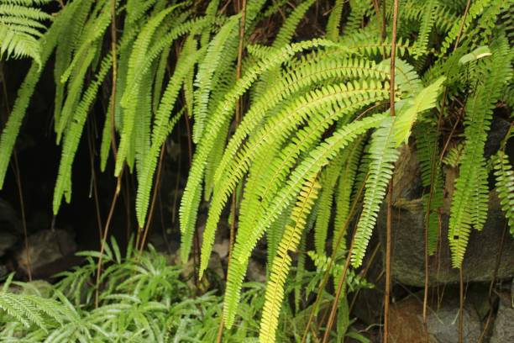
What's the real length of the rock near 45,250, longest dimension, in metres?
It's 0.22 metres long.

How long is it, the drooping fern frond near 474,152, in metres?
My estimate is 0.47 metres.

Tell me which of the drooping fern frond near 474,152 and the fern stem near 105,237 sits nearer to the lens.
I'd say the drooping fern frond.

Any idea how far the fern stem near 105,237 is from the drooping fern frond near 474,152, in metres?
Roughly 1.05 metres.

